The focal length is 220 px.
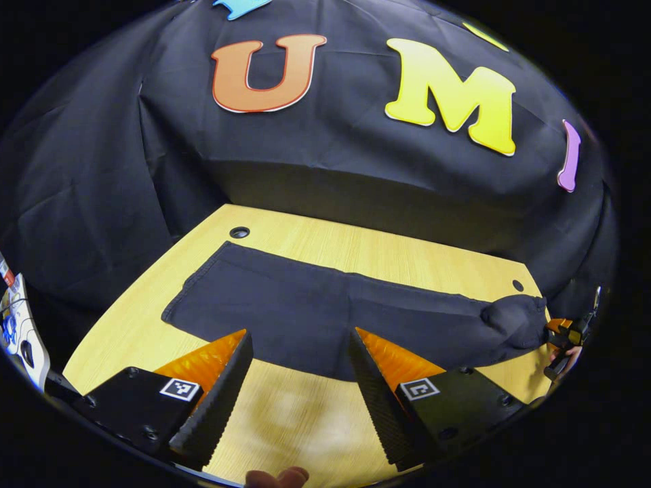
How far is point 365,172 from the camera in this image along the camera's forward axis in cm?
45.4

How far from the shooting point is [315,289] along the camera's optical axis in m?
0.40

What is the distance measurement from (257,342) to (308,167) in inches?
16.47

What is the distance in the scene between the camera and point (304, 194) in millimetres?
539

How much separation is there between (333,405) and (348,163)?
1.653 feet

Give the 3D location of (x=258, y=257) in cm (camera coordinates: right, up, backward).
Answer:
(-14.7, -3.3, -45.7)

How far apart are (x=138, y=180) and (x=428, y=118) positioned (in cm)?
83.7

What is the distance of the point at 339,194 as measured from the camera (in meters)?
0.52

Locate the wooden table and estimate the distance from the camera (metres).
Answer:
(307,236), 0.549 metres

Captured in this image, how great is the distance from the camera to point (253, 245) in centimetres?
49.4

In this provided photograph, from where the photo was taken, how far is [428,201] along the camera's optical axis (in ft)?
1.57

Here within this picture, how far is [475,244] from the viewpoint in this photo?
53.7 cm

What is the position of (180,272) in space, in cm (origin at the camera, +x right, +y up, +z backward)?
(-31.0, -6.8, -38.6)

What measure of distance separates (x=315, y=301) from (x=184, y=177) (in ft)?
2.00

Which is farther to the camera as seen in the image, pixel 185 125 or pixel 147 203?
pixel 147 203

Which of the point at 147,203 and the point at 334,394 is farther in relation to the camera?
the point at 147,203

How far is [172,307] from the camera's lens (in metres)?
0.30

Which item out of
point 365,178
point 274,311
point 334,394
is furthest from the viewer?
point 365,178
